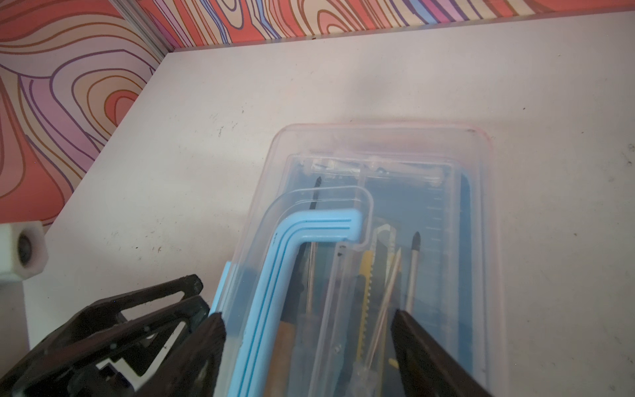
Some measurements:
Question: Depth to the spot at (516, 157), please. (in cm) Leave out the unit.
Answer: 22.8

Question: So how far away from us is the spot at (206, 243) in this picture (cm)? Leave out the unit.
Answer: 30.5

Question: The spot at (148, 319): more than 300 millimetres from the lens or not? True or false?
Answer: false

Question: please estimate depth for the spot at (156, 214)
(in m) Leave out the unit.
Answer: 0.357

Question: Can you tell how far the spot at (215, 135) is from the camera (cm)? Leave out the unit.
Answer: 38.9

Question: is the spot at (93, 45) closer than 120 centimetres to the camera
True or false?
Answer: true

